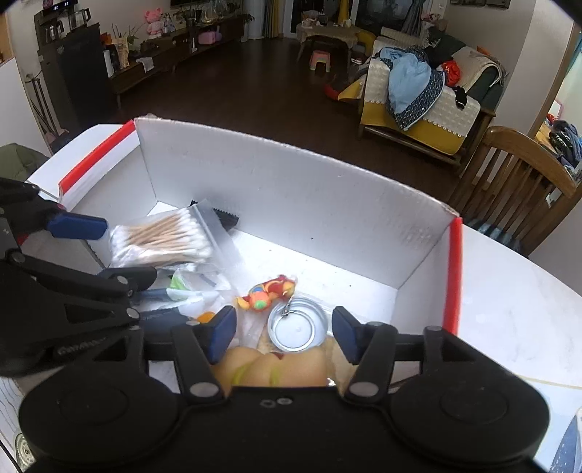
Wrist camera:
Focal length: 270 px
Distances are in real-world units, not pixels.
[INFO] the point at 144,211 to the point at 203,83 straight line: 2.499 metres
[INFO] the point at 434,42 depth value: 1.816 metres
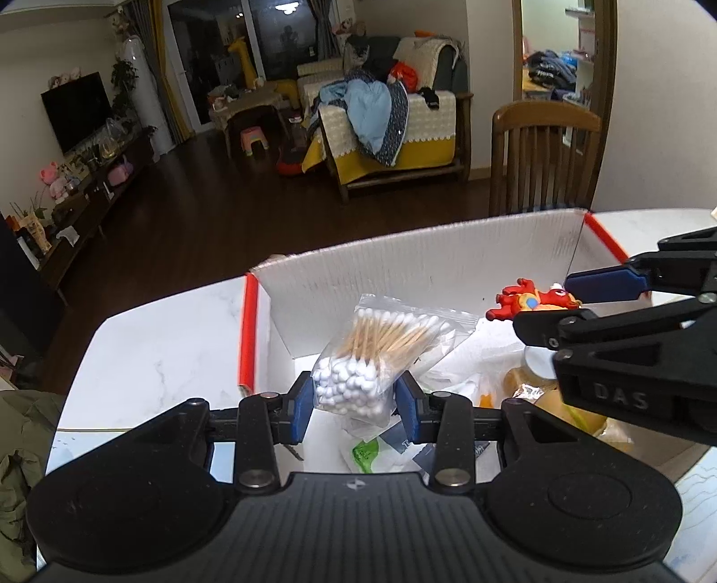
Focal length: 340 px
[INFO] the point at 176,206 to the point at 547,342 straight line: 2.749 metres
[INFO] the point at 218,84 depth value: 3.539 metres
